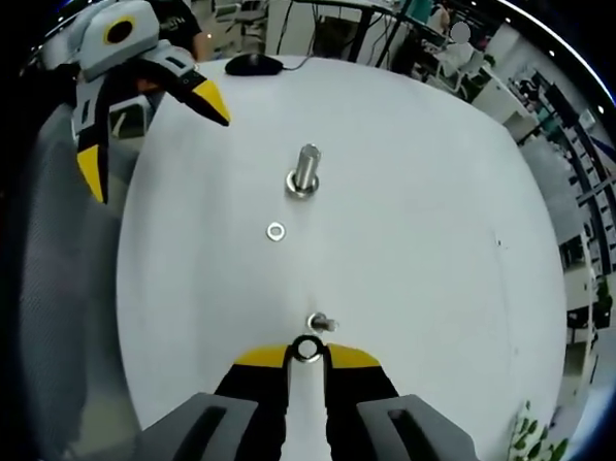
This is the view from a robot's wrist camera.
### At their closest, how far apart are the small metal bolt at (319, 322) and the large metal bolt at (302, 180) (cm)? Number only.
12

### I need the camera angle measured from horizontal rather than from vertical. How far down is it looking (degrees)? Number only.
67

